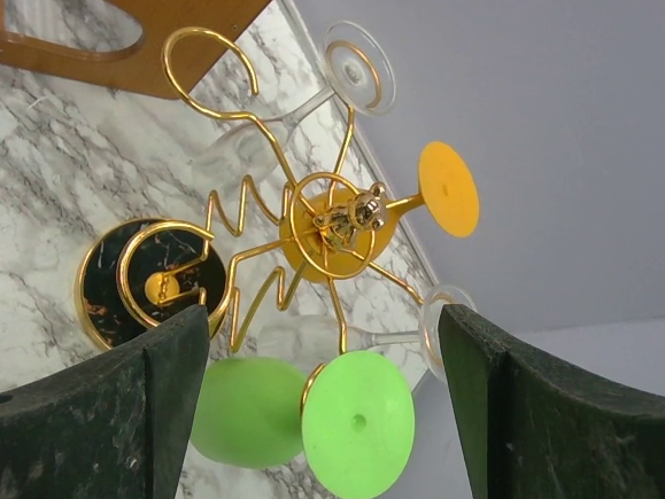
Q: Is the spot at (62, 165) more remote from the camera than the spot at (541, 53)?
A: No
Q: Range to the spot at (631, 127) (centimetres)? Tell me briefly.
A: It's roughly 54.1 cm from the lens.
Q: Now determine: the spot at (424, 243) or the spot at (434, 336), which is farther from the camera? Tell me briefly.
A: It would be the spot at (424, 243).
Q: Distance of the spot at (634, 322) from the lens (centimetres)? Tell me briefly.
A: Maybe 64.5 cm.
